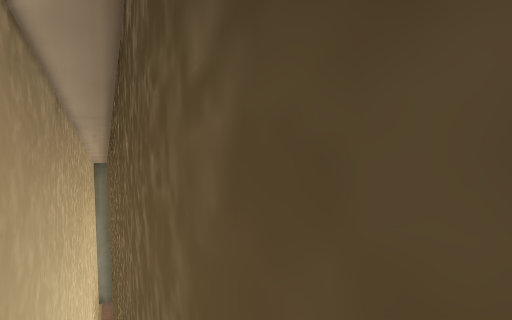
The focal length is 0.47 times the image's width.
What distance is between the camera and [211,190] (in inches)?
5.15

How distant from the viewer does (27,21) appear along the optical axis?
546 mm

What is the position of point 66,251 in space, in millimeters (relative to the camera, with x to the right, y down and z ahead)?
(-832, 402, 1091)

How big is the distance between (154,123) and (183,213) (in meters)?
0.129

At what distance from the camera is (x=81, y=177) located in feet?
6.408

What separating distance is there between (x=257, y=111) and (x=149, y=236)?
29.8 centimetres

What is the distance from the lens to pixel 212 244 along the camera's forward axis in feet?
0.433

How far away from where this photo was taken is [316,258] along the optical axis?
0.067 metres

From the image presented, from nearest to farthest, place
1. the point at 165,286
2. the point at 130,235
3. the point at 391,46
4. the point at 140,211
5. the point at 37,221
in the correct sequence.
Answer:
1. the point at 391,46
2. the point at 165,286
3. the point at 140,211
4. the point at 130,235
5. the point at 37,221

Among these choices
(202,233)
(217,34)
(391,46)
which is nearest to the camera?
(391,46)

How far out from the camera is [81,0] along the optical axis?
49.5 centimetres

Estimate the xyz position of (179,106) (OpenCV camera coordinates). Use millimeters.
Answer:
(-55, -38, 179)

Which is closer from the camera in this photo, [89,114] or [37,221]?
[37,221]

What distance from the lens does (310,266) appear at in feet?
0.226

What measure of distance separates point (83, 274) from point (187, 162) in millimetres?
2197

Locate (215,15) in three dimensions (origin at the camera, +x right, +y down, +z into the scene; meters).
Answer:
(-0.019, -0.069, 0.119)

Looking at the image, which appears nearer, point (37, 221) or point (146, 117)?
point (146, 117)

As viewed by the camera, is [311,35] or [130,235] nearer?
[311,35]

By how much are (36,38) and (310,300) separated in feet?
2.773

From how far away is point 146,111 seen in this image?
1.019 feet

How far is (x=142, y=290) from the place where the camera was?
1.356 feet

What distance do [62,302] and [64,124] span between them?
0.769 metres

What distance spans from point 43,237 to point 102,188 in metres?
4.283
